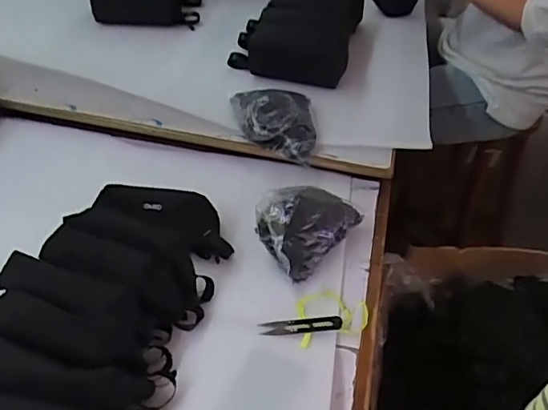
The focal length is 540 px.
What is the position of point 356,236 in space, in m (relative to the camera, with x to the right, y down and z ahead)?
(0.122, 0.047, 0.808)

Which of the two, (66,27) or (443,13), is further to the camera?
(443,13)

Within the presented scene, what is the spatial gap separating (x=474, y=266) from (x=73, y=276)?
0.766m

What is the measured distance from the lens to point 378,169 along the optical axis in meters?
0.873

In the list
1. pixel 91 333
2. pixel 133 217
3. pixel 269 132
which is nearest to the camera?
pixel 91 333

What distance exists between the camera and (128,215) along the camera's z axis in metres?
0.728

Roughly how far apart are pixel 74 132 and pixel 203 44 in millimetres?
310

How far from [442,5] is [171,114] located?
842 mm

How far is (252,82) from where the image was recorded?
38.60 inches

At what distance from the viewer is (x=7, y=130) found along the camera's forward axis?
93.5 cm

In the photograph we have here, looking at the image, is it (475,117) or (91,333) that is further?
(475,117)

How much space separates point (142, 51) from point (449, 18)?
84.9cm

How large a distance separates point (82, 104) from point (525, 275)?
0.897 m

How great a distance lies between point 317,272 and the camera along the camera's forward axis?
74.2 cm

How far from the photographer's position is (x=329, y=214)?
76.7cm

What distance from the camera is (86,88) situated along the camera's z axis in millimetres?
931

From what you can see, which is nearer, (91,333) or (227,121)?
(91,333)

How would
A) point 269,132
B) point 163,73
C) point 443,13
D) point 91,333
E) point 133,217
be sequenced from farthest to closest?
1. point 443,13
2. point 163,73
3. point 269,132
4. point 133,217
5. point 91,333

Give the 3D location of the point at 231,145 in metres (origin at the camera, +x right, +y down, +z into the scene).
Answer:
(-0.070, -0.100, 0.907)

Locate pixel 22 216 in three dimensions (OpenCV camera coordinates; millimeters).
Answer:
(-352, 16, 761)

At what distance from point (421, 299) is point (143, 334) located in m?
0.656

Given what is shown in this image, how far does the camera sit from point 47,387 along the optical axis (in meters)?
0.534

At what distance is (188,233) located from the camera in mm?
738
